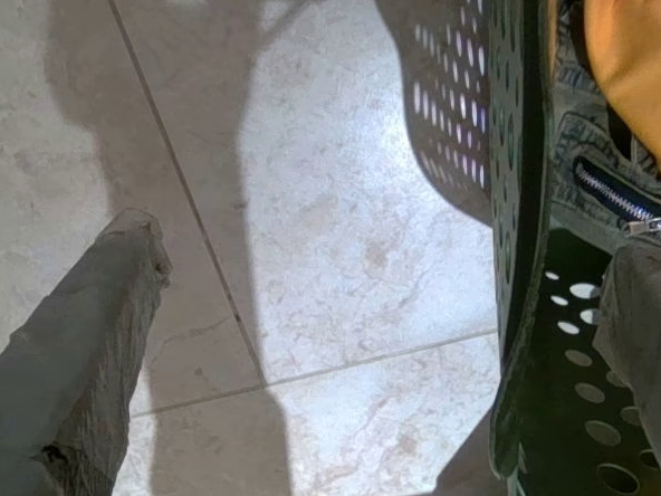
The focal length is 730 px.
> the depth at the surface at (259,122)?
~49.7 cm
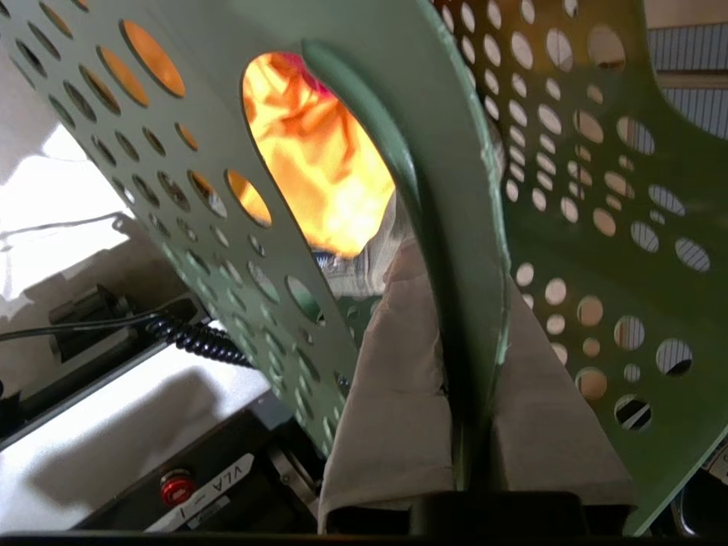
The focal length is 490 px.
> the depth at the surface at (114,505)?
~41.9 cm
